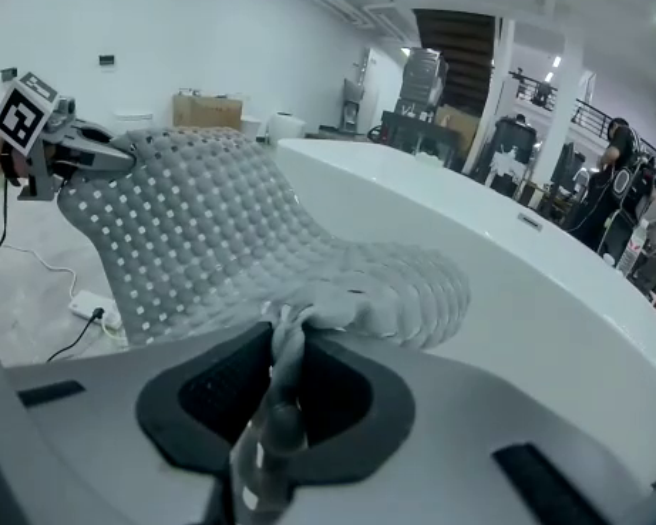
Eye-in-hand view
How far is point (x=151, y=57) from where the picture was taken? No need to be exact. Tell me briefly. The estimated depth of point (x=151, y=57) from the camera is 48 in.
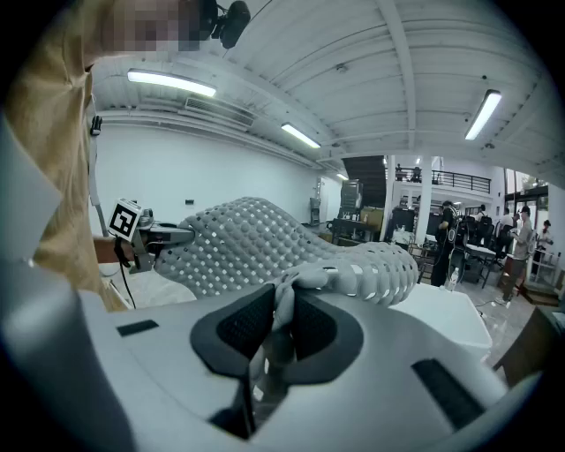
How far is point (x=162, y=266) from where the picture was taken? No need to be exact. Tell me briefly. The estimated depth of point (x=162, y=266) from the camera is 9 in.
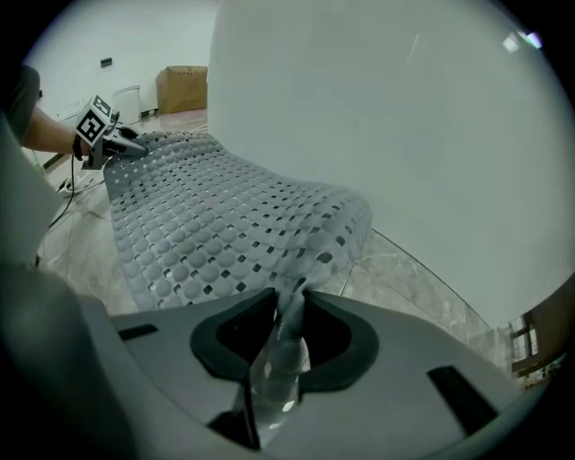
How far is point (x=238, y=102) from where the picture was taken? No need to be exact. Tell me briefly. The estimated depth of point (x=238, y=102) from the camera is 11 in.
